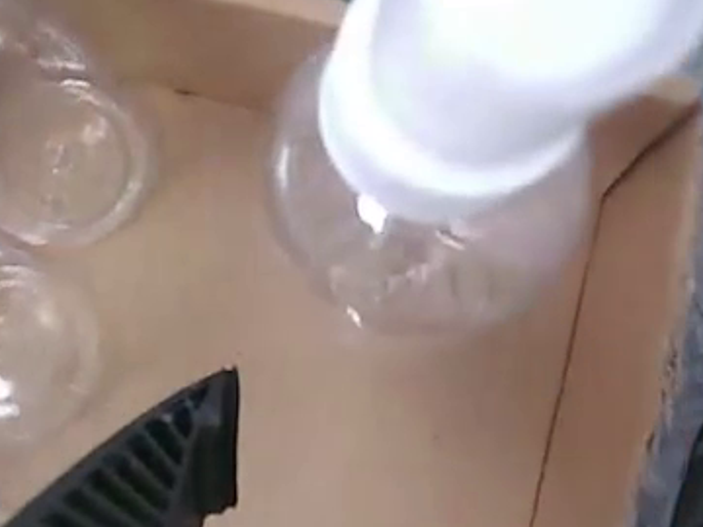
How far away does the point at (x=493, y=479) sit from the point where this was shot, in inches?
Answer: 8.3
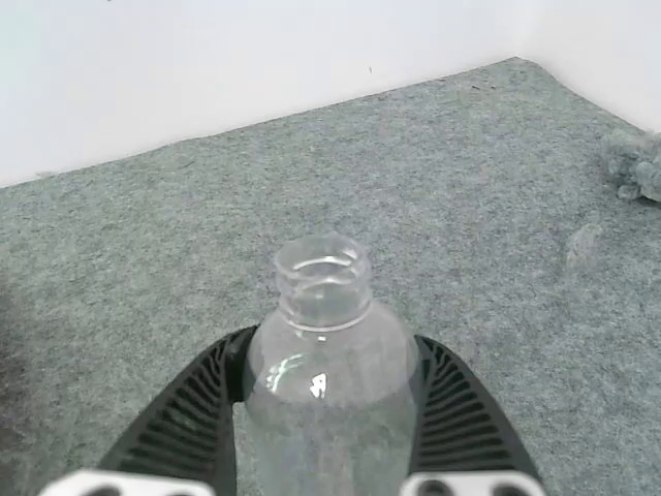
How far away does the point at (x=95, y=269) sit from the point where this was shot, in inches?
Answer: 12.5
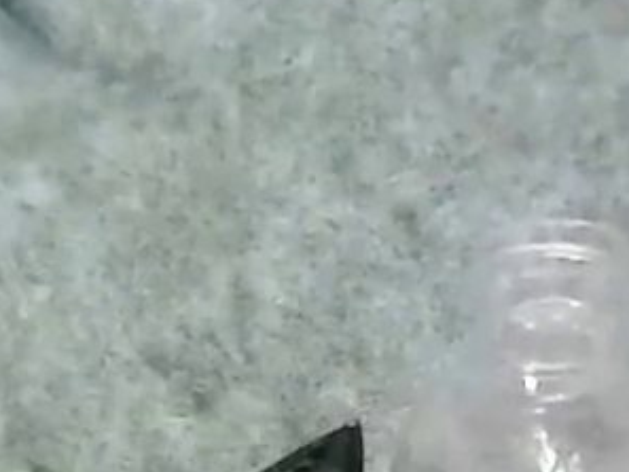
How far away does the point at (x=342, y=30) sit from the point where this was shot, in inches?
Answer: 5.2
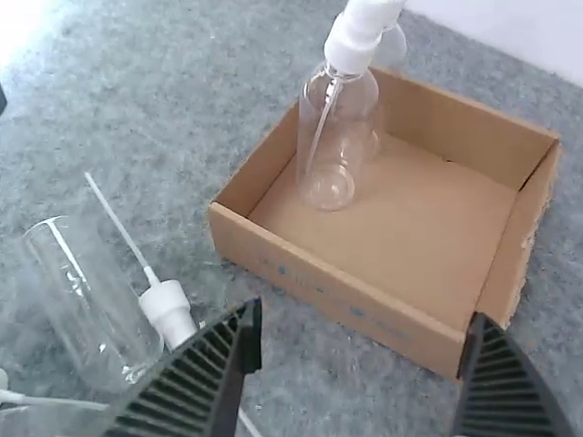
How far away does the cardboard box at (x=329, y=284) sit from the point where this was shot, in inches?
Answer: 9.4
